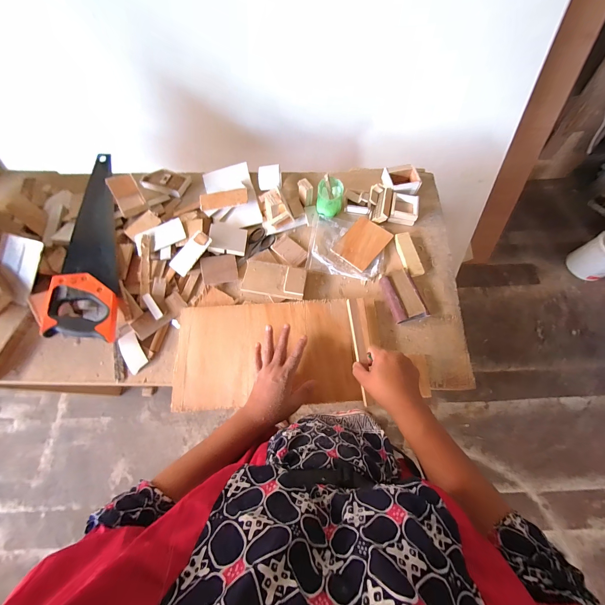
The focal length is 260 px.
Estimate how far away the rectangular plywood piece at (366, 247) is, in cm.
57.3
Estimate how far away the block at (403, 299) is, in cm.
52.9
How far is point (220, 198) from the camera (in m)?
0.598
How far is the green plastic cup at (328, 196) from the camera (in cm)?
57.8
